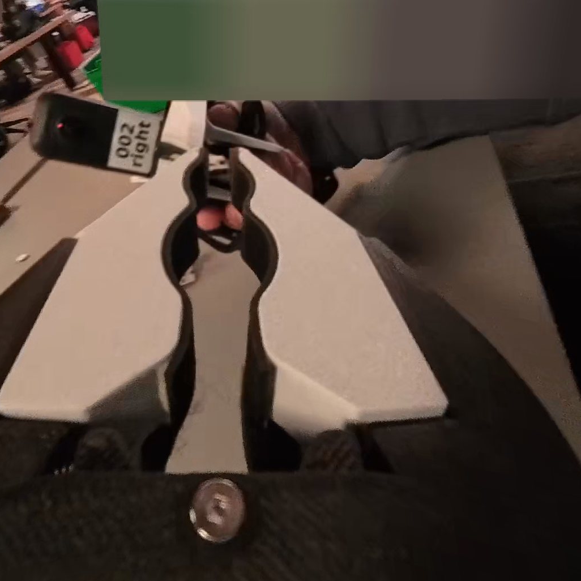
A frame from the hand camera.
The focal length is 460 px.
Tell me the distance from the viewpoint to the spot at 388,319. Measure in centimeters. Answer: Roughly 8.4 cm.
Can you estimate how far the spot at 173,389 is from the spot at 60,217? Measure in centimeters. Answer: Roughly 48.5 cm.
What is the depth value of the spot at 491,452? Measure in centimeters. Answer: Roughly 7.0 cm.
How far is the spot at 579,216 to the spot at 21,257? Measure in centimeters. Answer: Roughly 50.9 cm.
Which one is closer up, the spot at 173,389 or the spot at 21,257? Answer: The spot at 173,389.
